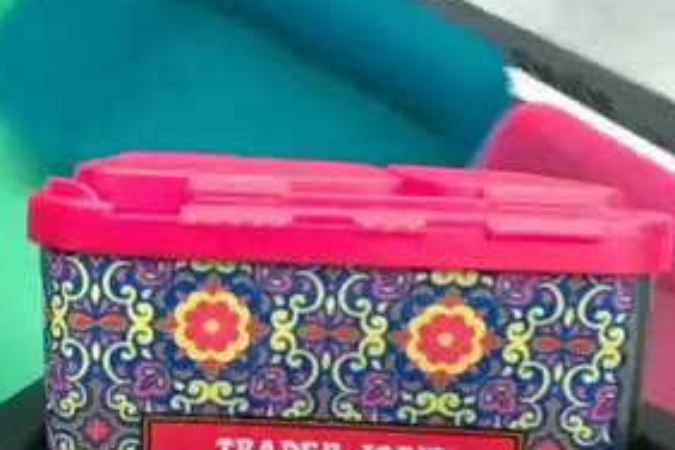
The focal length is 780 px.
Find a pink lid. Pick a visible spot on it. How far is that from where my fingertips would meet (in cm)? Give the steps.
Where the fingertips would meet: at (317, 399), depth ~ 10.9 cm
Pink lid: at (151, 204), depth ~ 7.7 cm
Ahead = object depth - fingertip depth = 7.7 - 10.9 = -3.2 cm
Right of the fingertips ~ -2.0 cm
Down from the fingertips ~ -2.5 cm
Straight-line distance = sqrt(ahead**2 + right**2 + down**2) = sqrt((-3.2)**2 + (-2.0)**2 + (-2.5)**2) = 4.5 cm
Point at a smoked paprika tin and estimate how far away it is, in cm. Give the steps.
Location: (343, 338)
Edges: (49, 423), (625, 423)
Apparent size = 625 - 49 = 576 px
Physical size ~ 5.7 cm
Depth = focal length * physical size / apparent size = 780 * 5.7 / 576 = 7.7 cm
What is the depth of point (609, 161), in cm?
30.7
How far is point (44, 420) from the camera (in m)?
0.086
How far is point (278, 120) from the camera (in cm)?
37.2
